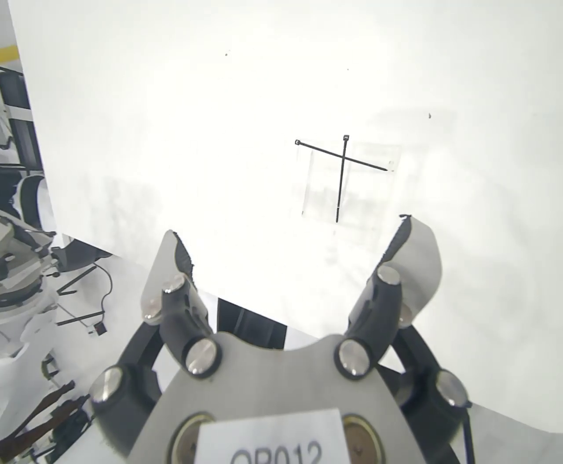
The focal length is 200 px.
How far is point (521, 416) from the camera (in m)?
0.204
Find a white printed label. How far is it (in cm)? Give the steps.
Position in the image: (311, 437)
Endpoints: (199, 436), (344, 436)
Apparent span = 344 - 199 = 145 px
Physical span ≈ 3.6 cm
Depth = focal length × physical span / apparent span = 200 × 3.6 / 145 = 5.0 cm
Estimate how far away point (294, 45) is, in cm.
21.8
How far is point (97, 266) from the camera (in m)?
1.856
